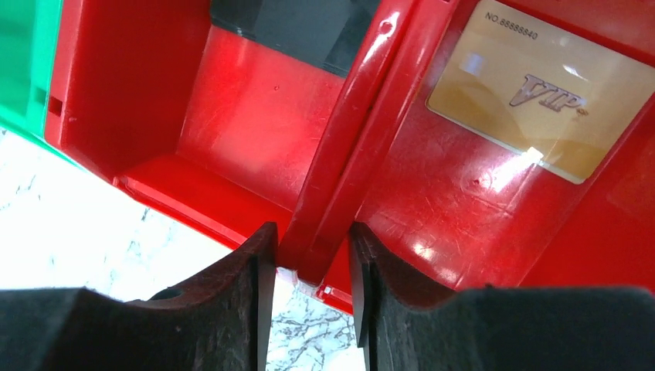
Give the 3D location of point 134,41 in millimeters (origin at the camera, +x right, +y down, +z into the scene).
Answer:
(-86, -65, 147)

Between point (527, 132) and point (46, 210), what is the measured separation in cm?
33.1

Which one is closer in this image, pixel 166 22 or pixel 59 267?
pixel 166 22

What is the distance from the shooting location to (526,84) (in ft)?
0.510

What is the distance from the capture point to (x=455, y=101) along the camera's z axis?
164mm

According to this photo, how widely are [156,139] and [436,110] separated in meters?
0.151

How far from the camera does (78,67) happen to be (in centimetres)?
12.8

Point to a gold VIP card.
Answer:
(541,97)

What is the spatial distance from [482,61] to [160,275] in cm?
24.8

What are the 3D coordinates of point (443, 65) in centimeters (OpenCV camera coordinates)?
(5.5, -5.9, 16.1)

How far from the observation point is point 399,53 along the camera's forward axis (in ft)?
0.319

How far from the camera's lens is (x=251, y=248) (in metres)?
0.109

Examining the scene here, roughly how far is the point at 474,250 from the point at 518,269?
26mm

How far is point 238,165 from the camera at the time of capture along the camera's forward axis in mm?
200

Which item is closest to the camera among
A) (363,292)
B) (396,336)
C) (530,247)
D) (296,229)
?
(396,336)

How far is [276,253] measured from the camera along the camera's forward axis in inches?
4.96

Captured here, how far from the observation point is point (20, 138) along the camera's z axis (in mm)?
245
